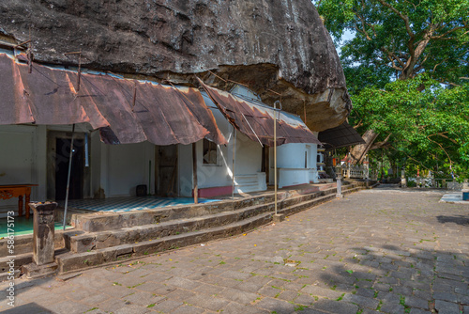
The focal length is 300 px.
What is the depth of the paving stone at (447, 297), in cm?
361.3
